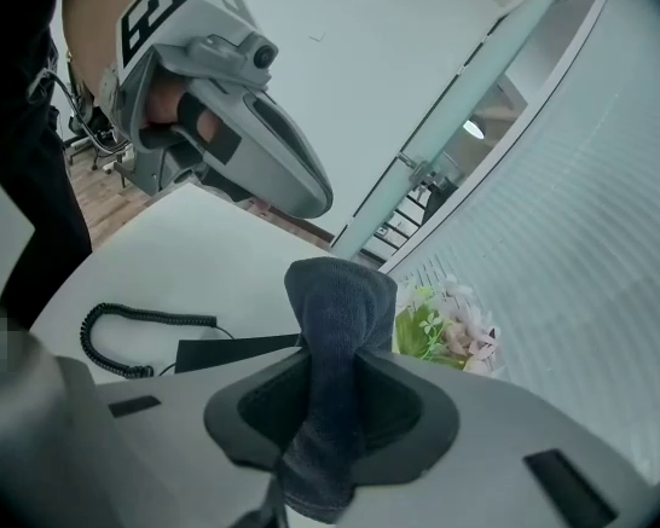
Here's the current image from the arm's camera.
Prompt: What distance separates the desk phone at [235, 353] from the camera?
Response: Roughly 16.6 cm.

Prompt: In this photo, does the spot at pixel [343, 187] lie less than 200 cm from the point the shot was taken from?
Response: Yep.

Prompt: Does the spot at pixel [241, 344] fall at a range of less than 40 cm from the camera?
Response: Yep.

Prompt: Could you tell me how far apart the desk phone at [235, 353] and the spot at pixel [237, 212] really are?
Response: Roughly 30.4 cm.

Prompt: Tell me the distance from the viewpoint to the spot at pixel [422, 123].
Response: Roughly 96.0 cm.

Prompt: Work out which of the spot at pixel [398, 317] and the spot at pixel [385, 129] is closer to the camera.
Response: The spot at pixel [398, 317].

